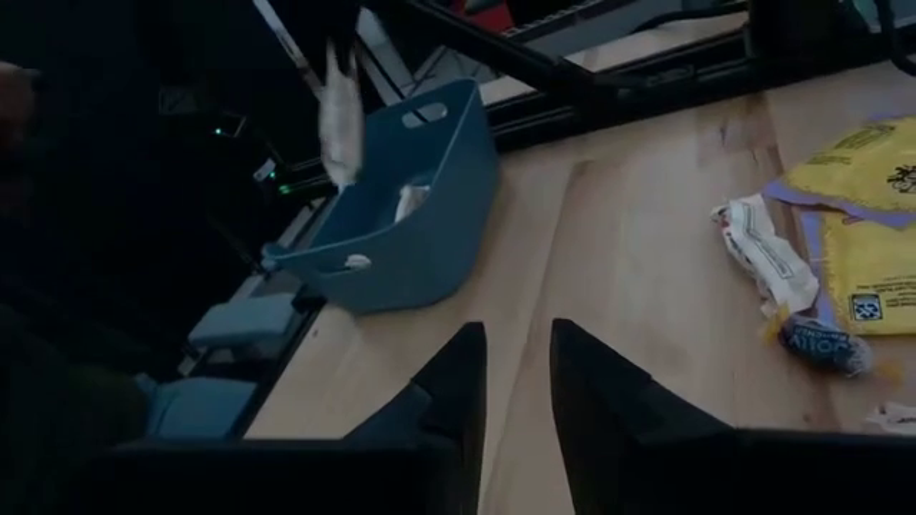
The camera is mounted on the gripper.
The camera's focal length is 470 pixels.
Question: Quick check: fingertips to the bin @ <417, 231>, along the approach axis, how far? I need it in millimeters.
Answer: In the gripper's forward direction, the gap from the tips to the bin @ <417, 231> measures 176 mm.

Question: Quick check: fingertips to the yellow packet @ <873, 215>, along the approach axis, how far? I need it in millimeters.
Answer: In the gripper's forward direction, the gap from the tips to the yellow packet @ <873, 215> measures 112 mm.

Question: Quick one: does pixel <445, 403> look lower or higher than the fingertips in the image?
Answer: Pixel <445, 403> is lower in the image.

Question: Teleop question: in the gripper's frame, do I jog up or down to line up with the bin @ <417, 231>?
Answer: In the gripper's own frame, the vertical direction toward the bin @ <417, 231> is down.

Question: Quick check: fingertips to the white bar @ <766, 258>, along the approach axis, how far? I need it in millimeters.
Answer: In the gripper's forward direction, the gap from the tips to the white bar @ <766, 258> measures 110 mm.

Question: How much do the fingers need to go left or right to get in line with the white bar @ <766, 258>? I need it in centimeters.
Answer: Taken left-right from the claw, the white bar @ <766, 258> is located 13.4 cm right.

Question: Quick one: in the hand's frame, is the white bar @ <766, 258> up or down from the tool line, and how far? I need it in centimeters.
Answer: The gripper's vertical error to the white bar @ <766, 258>, expressed in its own frame, is 2.1 cm down.

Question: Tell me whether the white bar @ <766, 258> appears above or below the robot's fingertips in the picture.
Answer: In the picture, the white bar @ <766, 258> is above the robot's fingertips.

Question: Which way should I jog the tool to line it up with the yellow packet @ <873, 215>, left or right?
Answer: For alignment with the yellow packet @ <873, 215>, the direction of travel is right.

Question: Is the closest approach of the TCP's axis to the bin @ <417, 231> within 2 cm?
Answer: no

